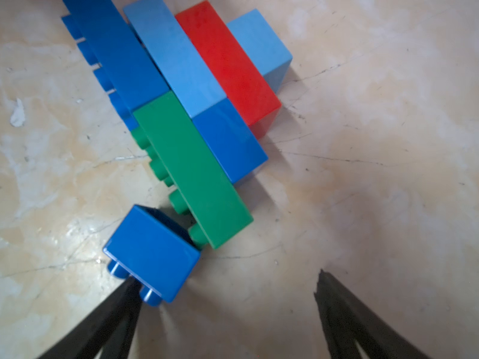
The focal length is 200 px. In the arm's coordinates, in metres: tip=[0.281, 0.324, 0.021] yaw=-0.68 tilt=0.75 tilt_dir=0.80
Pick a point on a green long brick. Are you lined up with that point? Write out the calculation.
Green long brick: pixel (184, 165)
Going straight down, the gripper lands at: (226, 287)
Error right in the picture ≈ -0.021 m
Error up in the picture ≈ 0.050 m
Picture right, in the arm's axes = (cos(yaw), sin(yaw)) = (cos(-0.68), sin(-0.68)) = (0.778, -0.629)
Picture up, in the arm's axes = (-sin(yaw), cos(yaw)) = (0.629, 0.778)
Move = error right × picture right + error up × picture up = -0.021 × (0.778, -0.629) + 0.050 × (0.629, 0.778) = (0.015, 0.052) m
Goal = tip + move = (0.281, 0.324) + (0.015, 0.052) = (0.296, 0.376) m
Length of the move = √(0.015² + 0.052²) = 0.054 m
Lined up (within 0.02 m)? 0.054 ≥ 0.02, so no
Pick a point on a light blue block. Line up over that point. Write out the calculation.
Light blue block: pixel (186, 72)
Going straight down, the gripper lands at: (226, 287)
Error right in the picture ≈ -0.022 m
Error up in the picture ≈ 0.091 m
Picture right, in the arm's axes = (cos(yaw), sin(yaw)) = (cos(-0.68), sin(-0.68)) = (0.778, -0.629)
Picture up, in the arm's axes = (-sin(yaw), cos(yaw)) = (0.629, 0.778)
Move = error right × picture right + error up × picture up = -0.022 × (0.778, -0.629) + 0.091 × (0.629, 0.778) = (0.040, 0.085) m
Goal = tip + move = (0.281, 0.324) + (0.040, 0.085) = (0.321, 0.409) m
Length of the move = √(0.040² + 0.085²) = 0.094 m
Lined up before the move (within 0.02 m)? 0.094 ≥ 0.02, so no
